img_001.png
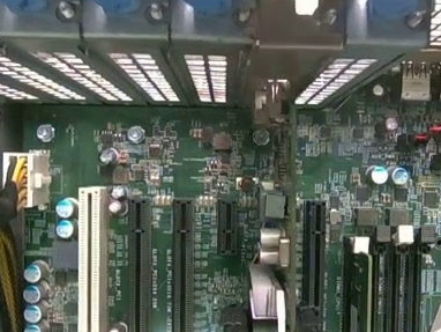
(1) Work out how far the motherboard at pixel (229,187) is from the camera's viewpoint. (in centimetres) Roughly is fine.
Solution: approx. 21 cm
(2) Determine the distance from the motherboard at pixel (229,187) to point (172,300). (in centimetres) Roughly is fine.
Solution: approx. 6 cm
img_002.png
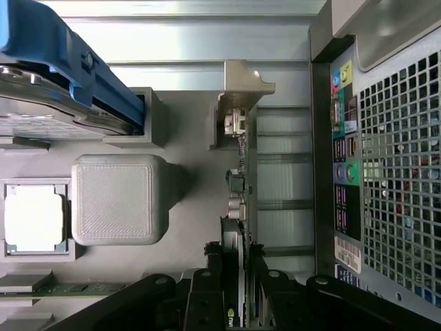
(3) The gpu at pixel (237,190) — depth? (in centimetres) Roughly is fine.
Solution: approx. 15 cm
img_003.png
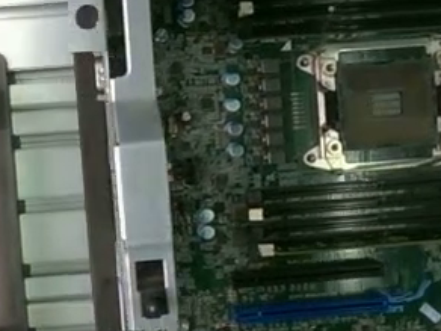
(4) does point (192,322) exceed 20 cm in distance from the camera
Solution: yes
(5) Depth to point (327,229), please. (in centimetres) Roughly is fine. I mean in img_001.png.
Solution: approx. 21 cm
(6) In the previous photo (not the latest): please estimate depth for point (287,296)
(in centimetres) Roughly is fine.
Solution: approx. 9 cm
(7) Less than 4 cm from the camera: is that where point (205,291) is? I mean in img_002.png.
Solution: no
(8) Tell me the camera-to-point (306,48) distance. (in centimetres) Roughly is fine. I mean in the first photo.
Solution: approx. 11 cm
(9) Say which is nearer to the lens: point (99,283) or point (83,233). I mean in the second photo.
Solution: point (83,233)
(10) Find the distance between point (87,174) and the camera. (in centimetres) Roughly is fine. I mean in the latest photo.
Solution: approx. 34 cm
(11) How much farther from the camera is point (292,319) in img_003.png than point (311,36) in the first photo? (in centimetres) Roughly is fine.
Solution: 25 cm
